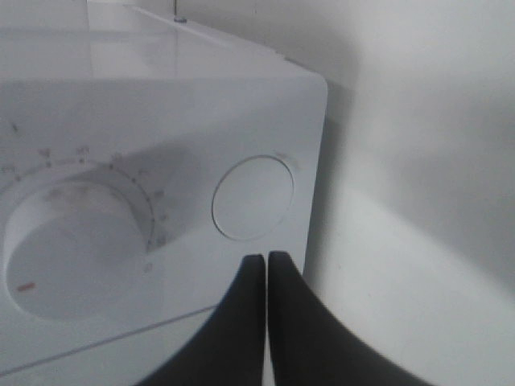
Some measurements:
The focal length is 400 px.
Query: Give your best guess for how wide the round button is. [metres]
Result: Approximately 0.036 metres
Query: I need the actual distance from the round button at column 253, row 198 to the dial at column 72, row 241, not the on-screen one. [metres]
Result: Approximately 0.066 metres
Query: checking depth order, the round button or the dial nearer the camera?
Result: The dial
